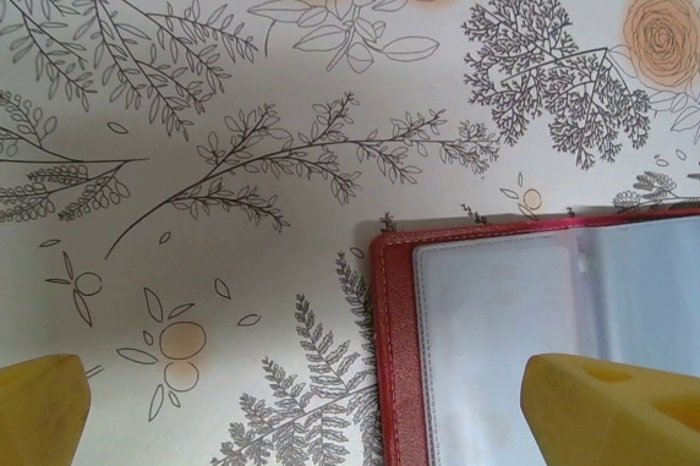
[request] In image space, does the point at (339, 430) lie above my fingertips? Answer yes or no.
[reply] No
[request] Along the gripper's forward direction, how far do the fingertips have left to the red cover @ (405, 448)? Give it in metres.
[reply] Around 0.028 metres
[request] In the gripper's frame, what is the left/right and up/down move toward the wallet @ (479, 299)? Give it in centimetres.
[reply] Right: 5.2 centimetres; down: 2.6 centimetres
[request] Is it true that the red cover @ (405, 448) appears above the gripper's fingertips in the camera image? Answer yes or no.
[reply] No
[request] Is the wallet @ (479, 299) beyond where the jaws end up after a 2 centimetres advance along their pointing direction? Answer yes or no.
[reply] Yes
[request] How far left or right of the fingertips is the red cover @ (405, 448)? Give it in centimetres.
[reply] Right: 2.6 centimetres
